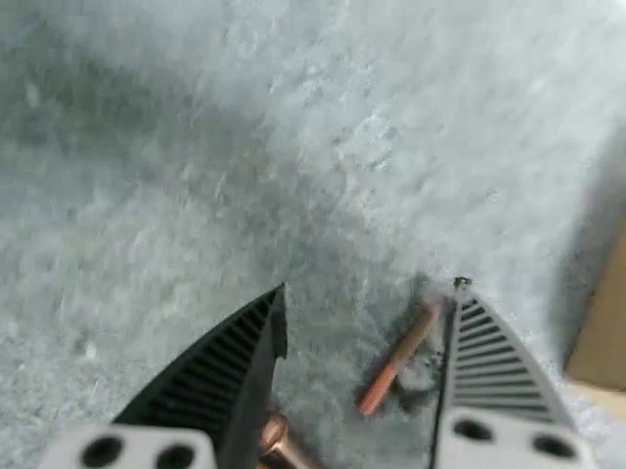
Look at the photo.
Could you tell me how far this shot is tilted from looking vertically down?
about 19°
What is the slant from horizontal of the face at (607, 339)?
about 87°
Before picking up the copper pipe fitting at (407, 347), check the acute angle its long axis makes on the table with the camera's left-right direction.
about 50°
